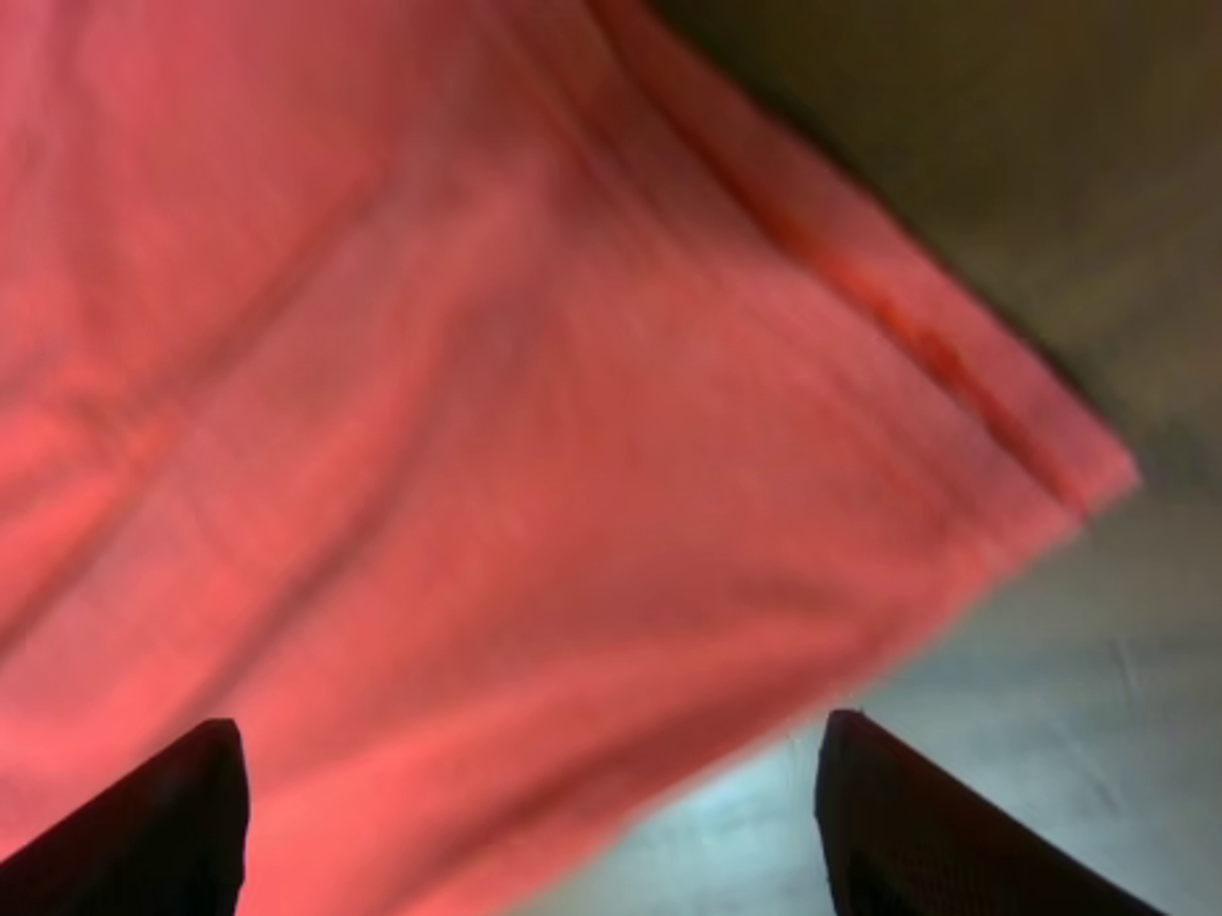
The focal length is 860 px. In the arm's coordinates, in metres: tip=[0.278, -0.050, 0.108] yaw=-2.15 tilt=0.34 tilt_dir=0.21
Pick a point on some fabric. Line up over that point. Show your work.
Fabric: at (365, 394)
Going straight down, the gripper lands at: (649, 523)
Error right in the picture: about -0.074 m
Error up in the picture: about 0.029 m
Picture right, in the arm's axes = (cos(yaw), sin(yaw)) = (cos(-2.15), sin(-2.15)) = (-0.547, -0.837)
Picture up, in the arm's axes = (-sin(yaw), cos(yaw)) = (0.837, -0.547)
Move = error right * picture right + error up * picture up = -0.074 * (-0.547, -0.837) + 0.029 * (0.837, -0.547) = (0.065, 0.046) m
Goal = tip + move = (0.278, -0.050) + (0.065, 0.046) = (0.343, -0.004) m
Length of the move = sqrt(0.065^2 + 0.046^2) = 0.080 m
Already lined up (within 0.02 m)? 0.080 >= 0.02, so no
